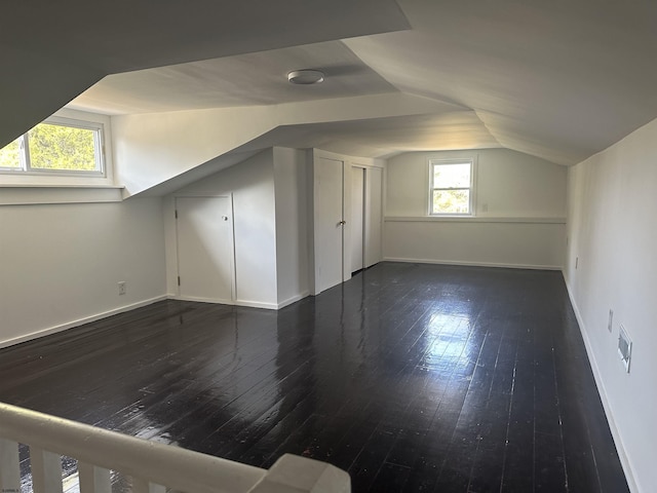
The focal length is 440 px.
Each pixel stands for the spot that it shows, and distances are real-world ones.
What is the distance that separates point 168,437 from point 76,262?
276cm

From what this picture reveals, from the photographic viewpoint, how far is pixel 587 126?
243 cm

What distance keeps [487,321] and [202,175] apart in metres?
3.55

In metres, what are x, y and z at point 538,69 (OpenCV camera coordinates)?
(0.73, -0.62, 1.54)

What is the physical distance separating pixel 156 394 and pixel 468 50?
2759 mm

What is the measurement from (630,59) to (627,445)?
6.23 ft

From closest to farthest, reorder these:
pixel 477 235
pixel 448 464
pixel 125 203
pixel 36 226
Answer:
pixel 448 464 < pixel 36 226 < pixel 125 203 < pixel 477 235

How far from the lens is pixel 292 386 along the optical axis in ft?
10.2

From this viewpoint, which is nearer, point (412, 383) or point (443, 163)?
point (412, 383)

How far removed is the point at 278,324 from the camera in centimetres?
460

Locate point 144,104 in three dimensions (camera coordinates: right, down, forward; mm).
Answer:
(-1721, -1328, 4137)

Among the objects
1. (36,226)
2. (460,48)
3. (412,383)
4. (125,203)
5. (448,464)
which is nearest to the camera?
(460,48)

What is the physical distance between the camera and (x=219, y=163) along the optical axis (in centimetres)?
488

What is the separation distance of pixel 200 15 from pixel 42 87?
3.31 ft

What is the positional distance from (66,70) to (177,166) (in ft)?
8.96

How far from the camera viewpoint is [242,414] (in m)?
2.71

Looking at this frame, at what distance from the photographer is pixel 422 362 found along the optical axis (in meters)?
3.53

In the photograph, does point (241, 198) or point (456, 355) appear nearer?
point (456, 355)

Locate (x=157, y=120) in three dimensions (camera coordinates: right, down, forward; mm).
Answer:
(-1827, -1344, 4734)

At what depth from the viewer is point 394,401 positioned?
9.43 feet

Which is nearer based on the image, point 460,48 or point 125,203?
point 460,48

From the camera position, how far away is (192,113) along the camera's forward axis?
179 inches

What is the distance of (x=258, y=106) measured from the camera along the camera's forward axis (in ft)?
13.8
